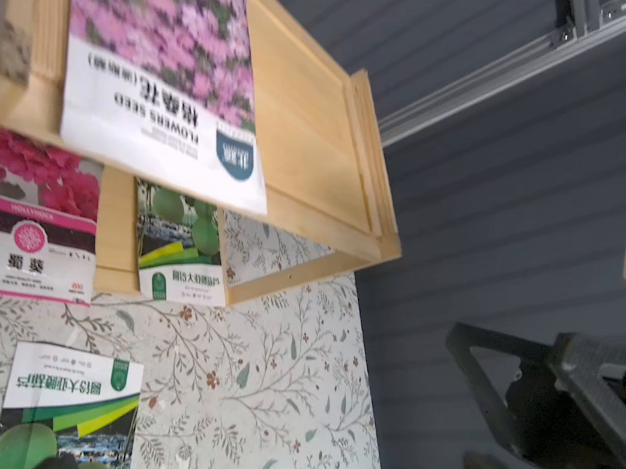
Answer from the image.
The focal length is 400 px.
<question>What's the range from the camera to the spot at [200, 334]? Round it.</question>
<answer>Around 43 centimeters</answer>
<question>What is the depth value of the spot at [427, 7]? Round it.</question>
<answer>Around 66 centimeters</answer>
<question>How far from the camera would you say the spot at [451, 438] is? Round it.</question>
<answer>Around 68 centimeters</answer>
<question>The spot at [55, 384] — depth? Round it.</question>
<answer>Around 29 centimeters</answer>
